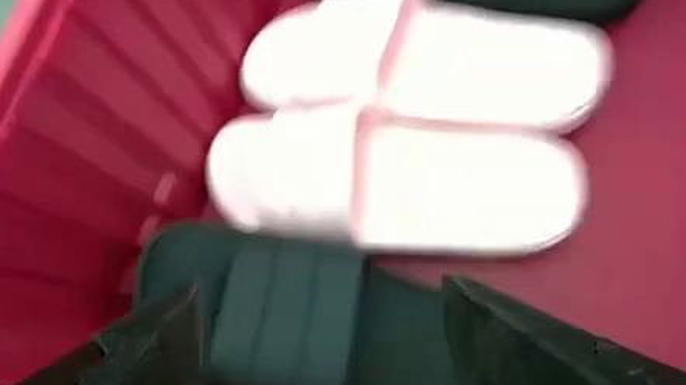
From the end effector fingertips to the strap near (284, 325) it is 0.15 m.
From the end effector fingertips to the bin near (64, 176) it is 0.20 m.
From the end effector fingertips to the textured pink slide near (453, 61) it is 0.28 m.
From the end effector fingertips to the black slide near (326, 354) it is 0.14 m.
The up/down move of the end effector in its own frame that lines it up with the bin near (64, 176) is 0.02 m down.
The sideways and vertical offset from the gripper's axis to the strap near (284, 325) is 0.01 m to the left and 0.09 m down.
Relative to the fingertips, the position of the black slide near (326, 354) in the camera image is lower.
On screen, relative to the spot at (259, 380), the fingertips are higher.
